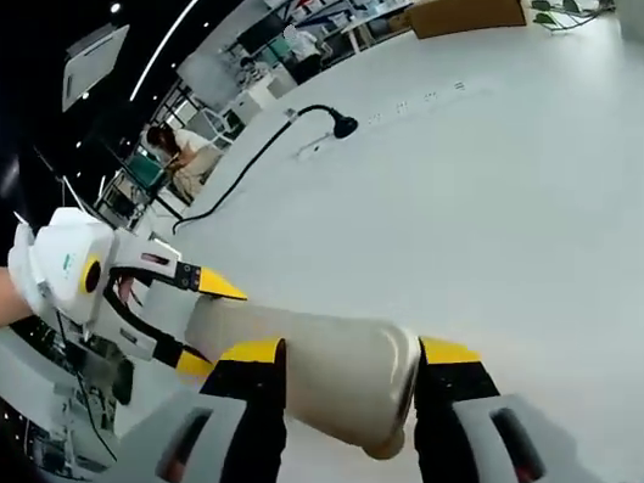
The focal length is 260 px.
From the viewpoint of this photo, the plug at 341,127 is 32.8 centimetres away.
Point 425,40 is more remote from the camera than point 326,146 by 8.7 centimetres.
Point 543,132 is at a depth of 14.6 centimetres.
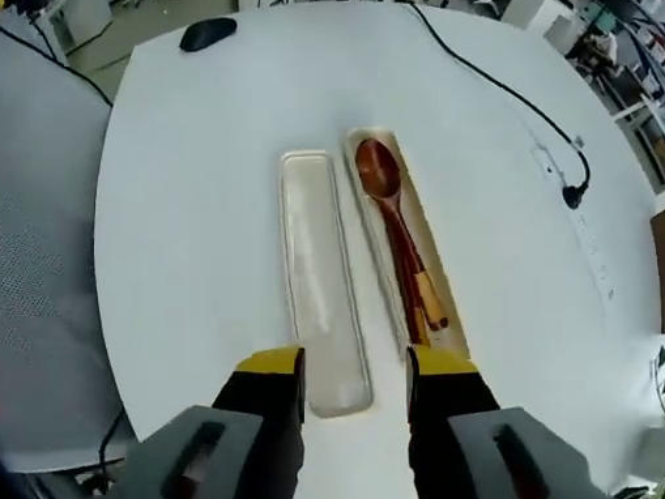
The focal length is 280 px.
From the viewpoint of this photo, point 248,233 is 23.8 centimetres away.
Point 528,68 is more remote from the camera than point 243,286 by 17.8 centimetres.
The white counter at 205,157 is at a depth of 25.7 centimetres.
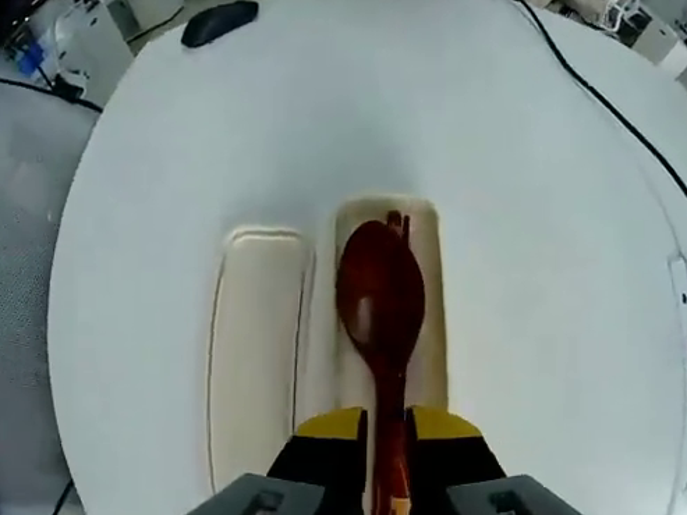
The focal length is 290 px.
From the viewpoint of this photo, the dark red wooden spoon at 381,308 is 12.0 centimetres away.
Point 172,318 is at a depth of 15.6 centimetres.
